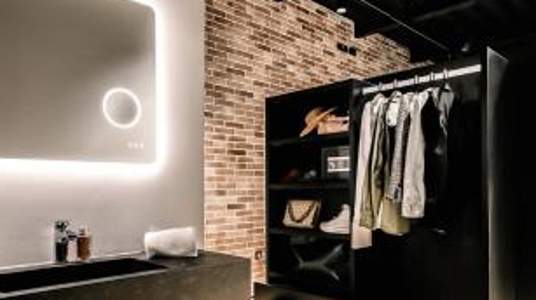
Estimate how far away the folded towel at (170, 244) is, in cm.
201.2
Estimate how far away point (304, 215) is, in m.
3.38
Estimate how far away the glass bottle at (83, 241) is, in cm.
189.6
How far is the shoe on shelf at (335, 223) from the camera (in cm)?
311.5
